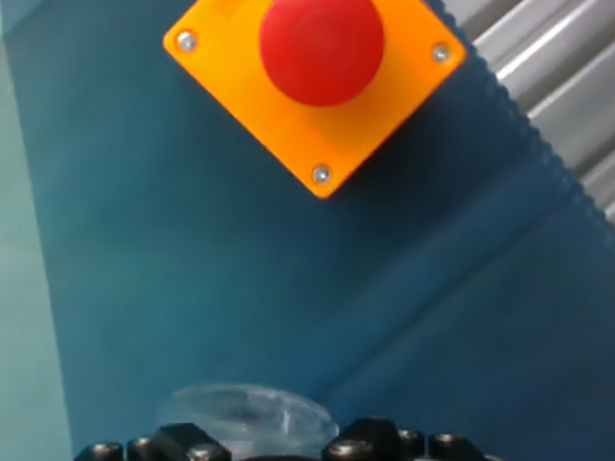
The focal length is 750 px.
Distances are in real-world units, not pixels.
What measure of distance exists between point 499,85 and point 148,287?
175 millimetres

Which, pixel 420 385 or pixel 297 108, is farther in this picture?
pixel 420 385

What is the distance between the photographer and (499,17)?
0.321 metres

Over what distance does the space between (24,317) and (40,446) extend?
60 millimetres

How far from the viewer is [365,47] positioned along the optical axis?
23.2 cm

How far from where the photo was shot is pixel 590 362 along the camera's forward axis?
0.346 metres

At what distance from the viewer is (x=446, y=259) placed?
33.4 centimetres

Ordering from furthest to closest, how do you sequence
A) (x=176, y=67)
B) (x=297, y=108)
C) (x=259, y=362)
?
(x=259, y=362)
(x=176, y=67)
(x=297, y=108)

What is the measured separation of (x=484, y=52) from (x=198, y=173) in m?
0.133

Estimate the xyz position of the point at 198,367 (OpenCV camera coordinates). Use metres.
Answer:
(-0.049, 0.061, 0.333)

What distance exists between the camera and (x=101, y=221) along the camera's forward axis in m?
0.319

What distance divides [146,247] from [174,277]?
1.8cm

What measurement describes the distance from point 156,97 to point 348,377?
0.150 m

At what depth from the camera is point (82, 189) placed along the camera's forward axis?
0.316 m

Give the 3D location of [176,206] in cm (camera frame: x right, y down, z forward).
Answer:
(-5.6, -1.0, 32.1)

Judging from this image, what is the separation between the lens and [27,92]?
307mm

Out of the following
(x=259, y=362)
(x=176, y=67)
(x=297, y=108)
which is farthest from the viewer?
(x=259, y=362)

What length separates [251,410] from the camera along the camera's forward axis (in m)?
0.336

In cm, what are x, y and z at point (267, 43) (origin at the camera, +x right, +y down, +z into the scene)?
(-1.2, -5.8, 23.1)

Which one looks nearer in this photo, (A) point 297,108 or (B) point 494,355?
(A) point 297,108

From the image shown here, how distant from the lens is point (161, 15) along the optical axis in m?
0.307

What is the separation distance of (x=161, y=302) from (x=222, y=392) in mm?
49
